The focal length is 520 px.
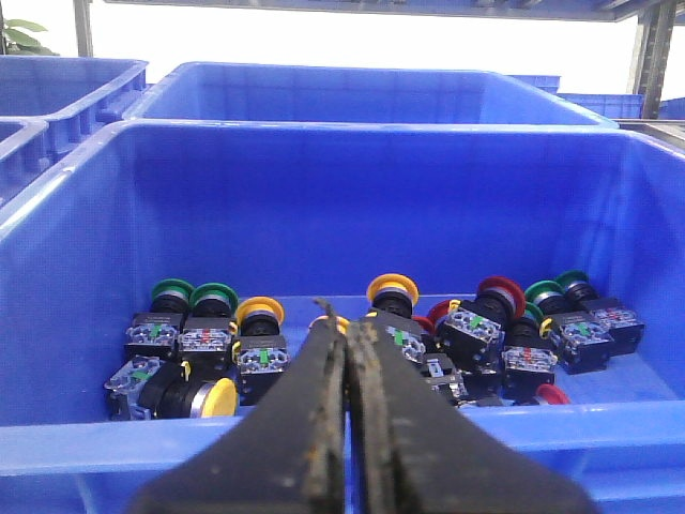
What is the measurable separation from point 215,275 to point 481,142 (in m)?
0.249

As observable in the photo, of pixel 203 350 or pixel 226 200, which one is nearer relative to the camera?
pixel 203 350

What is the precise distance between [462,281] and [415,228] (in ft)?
0.239

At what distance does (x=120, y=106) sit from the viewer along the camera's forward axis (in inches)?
20.59

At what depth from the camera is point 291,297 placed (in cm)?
47.2

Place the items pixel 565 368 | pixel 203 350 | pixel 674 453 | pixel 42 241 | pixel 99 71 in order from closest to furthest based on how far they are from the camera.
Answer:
pixel 674 453 → pixel 42 241 → pixel 203 350 → pixel 565 368 → pixel 99 71

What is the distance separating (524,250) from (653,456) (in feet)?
1.072

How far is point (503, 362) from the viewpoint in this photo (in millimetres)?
379

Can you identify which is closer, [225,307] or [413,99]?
[225,307]

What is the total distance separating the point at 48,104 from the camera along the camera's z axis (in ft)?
2.232

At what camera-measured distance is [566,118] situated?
0.511 metres

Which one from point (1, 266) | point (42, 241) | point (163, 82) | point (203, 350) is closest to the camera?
point (1, 266)

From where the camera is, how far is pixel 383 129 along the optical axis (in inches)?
16.26

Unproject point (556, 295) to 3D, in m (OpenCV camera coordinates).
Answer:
(0.177, 0.051, 0.439)

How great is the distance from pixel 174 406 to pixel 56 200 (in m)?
0.140

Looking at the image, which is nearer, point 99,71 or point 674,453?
point 674,453

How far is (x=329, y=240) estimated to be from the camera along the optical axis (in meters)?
0.451

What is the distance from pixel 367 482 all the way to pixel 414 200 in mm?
372

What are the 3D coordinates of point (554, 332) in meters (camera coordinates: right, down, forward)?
(0.166, 0.078, 0.413)

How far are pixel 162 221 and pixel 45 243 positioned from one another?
0.162 meters

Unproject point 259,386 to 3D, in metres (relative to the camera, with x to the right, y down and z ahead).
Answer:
(-0.056, 0.103, 0.354)

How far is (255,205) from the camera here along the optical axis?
16.96 inches

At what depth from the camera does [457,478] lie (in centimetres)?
6.1
